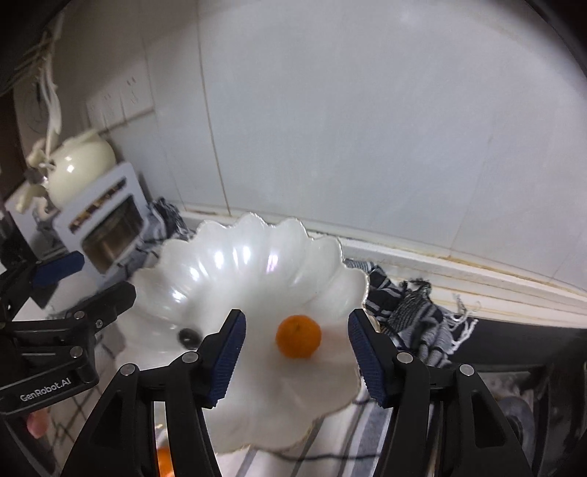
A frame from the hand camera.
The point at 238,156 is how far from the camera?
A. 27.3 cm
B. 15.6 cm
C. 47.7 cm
A
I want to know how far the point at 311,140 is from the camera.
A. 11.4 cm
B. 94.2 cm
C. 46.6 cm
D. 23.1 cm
D
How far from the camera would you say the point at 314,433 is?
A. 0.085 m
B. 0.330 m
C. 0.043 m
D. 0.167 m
D
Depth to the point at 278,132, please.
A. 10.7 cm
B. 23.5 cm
B
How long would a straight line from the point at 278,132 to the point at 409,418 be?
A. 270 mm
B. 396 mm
A
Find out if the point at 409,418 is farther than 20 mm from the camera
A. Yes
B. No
A
